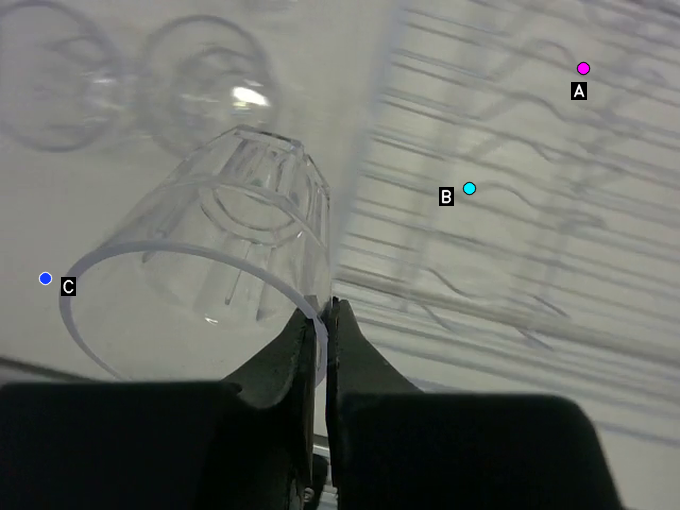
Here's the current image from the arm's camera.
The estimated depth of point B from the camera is three hundred forty-four millimetres.
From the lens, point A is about three hundred twenty-five millimetres away.
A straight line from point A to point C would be four hundred eighty-two millimetres long.
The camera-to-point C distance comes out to three hundred fifty-six millimetres.
